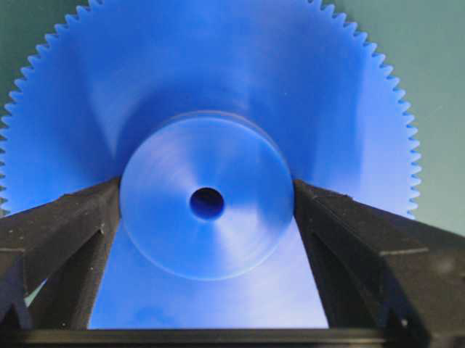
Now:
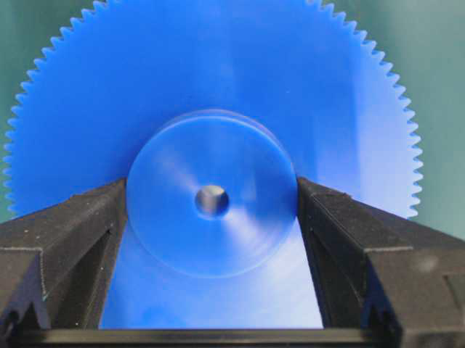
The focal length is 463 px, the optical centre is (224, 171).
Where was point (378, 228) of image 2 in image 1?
on the gripper
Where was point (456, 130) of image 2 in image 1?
out of view
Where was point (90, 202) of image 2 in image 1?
moved
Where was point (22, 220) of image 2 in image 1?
on the gripper
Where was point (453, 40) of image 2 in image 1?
out of view
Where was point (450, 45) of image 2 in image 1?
out of view
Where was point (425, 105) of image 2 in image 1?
out of view
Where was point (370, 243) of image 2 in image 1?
on the gripper
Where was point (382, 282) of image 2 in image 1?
on the gripper
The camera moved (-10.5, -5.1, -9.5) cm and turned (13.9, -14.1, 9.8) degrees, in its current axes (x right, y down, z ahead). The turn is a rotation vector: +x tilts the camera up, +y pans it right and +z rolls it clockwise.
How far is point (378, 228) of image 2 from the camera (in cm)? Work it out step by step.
In image 1: it moves with the camera, so can't triangulate
Depth by eye ≈ 10.8 cm
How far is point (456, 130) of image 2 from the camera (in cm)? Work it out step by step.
In image 1: out of view, so can't triangulate
Depth by eye ≈ 25.5 cm
